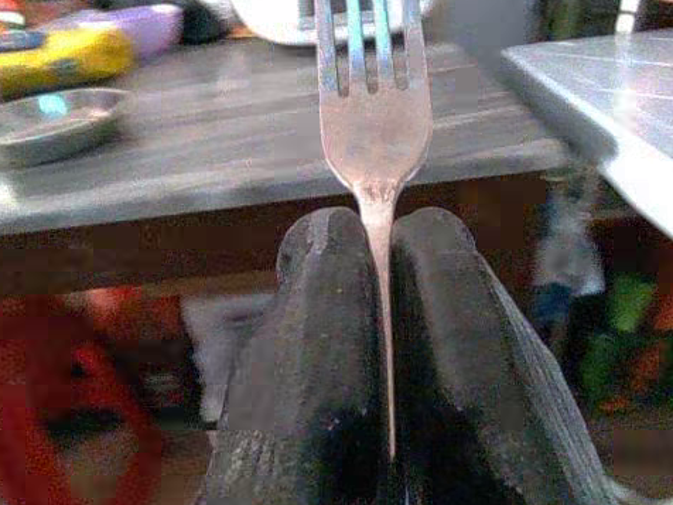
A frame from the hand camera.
depth of the fork at pixel (376, 139) (inches): 4.5
measured depth of the spot at (197, 388) (inches): 46.0
camera range to the spot at (161, 180) (inches): 17.1
the spot at (335, 219) depth (inches): 3.5
